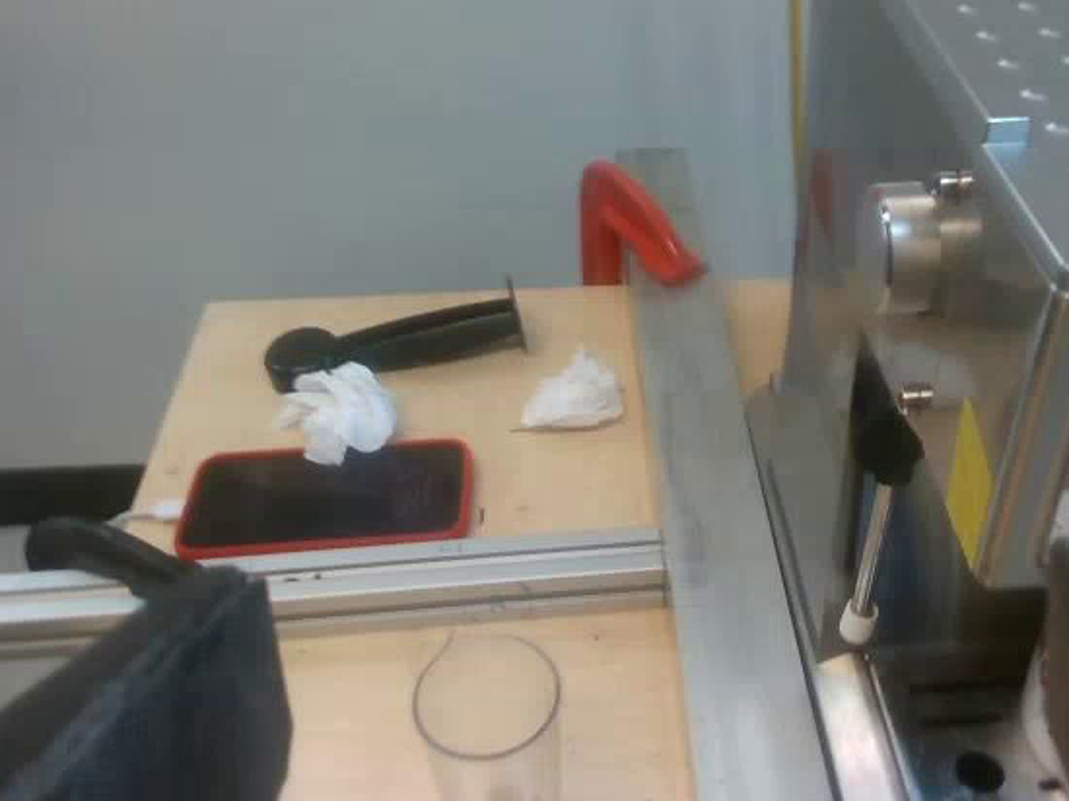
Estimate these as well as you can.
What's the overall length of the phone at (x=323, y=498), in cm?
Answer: 15.0 cm
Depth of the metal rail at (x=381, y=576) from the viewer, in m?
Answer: 0.568 m
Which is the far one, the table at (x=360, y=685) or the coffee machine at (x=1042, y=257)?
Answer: the table
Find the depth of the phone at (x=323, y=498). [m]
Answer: 0.625 m
